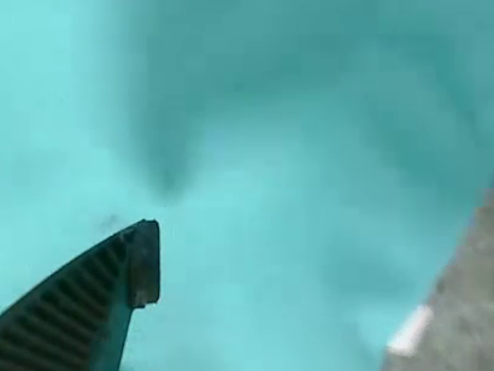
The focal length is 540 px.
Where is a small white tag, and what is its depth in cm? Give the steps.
Location: (404, 345)
Opposite edges: (396, 355), (430, 310)
Apparent span = √((430 − 396)² + (355 − 310)²) = 56 px
True span ≈ 1.7 cm
Distance from the camera = focal length × true span ÷ apparent span = 540 × 1.7 ÷ 56 = 16.4 cm
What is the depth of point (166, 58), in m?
0.145
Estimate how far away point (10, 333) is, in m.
0.091
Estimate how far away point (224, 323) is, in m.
0.166
